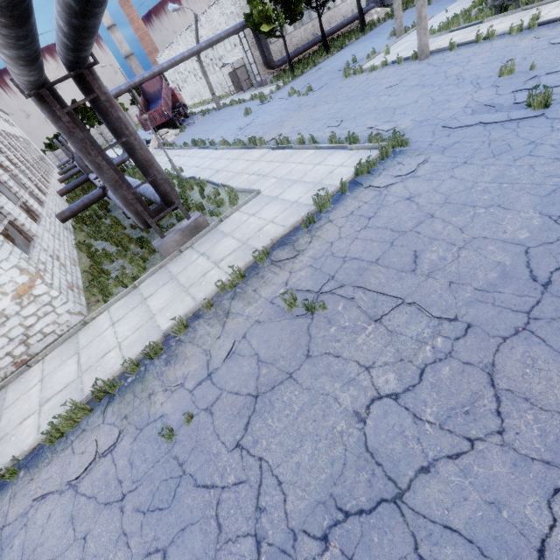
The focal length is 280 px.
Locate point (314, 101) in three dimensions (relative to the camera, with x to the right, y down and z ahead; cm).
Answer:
(198, -1019, 1603)

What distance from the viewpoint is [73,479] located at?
14.5 ft

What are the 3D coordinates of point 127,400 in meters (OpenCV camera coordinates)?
(-2.89, 2.28, 5.30)

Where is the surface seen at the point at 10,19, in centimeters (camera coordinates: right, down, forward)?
(-270, -261, 281)

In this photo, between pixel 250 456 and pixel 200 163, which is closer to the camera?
pixel 250 456

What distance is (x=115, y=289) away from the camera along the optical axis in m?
8.88

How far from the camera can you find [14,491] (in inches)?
191

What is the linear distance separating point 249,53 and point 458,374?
36.4 meters

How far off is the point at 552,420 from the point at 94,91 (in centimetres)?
1005

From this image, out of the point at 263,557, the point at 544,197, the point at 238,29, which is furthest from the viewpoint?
the point at 238,29

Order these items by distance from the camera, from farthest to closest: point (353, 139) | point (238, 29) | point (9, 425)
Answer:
point (238, 29), point (353, 139), point (9, 425)

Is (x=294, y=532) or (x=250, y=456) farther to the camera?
(x=250, y=456)

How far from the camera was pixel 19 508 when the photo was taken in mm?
4547

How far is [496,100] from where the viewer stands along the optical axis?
785cm

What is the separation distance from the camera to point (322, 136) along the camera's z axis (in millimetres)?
11367

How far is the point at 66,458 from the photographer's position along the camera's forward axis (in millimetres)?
4898

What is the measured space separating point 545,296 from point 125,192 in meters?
9.11

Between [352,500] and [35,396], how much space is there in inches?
292

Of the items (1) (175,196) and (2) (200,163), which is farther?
(2) (200,163)

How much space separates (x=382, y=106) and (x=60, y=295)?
13.0 meters

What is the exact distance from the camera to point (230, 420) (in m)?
4.18

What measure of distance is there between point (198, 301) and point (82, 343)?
3670 millimetres

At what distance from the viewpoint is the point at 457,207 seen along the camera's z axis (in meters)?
5.46
